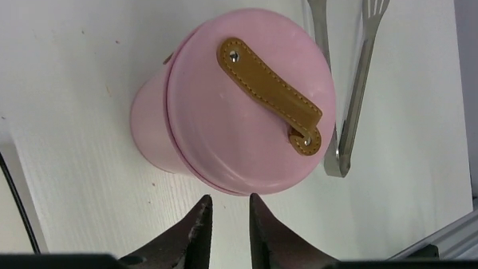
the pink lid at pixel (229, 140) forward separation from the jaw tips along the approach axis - 3.2 cm
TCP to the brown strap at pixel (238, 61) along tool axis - 6.1 cm
